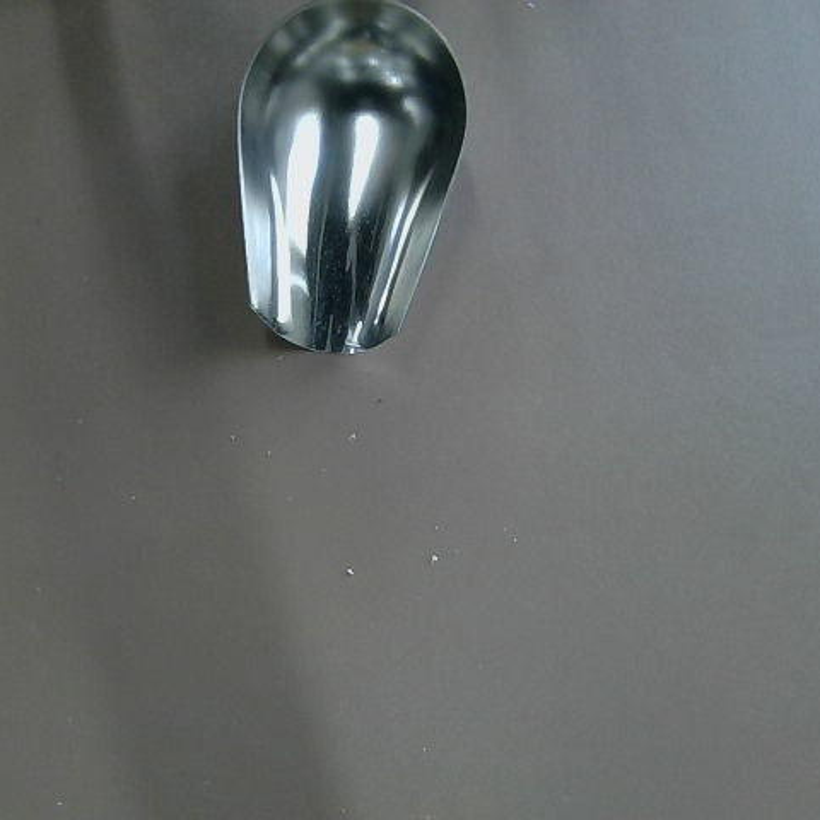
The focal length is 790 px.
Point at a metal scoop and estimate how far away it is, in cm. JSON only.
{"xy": [351, 98], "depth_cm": 34.2}
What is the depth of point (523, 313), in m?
0.367
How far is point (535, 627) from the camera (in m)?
0.363
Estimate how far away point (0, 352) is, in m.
0.374
